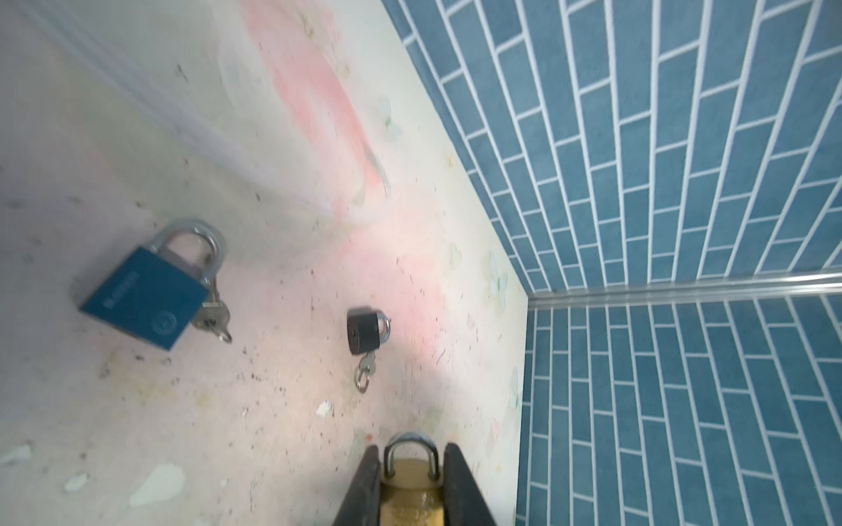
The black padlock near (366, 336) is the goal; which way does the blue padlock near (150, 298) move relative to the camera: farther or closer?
farther
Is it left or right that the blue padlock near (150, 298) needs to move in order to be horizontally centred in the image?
right
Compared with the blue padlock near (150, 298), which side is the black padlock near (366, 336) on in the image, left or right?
right
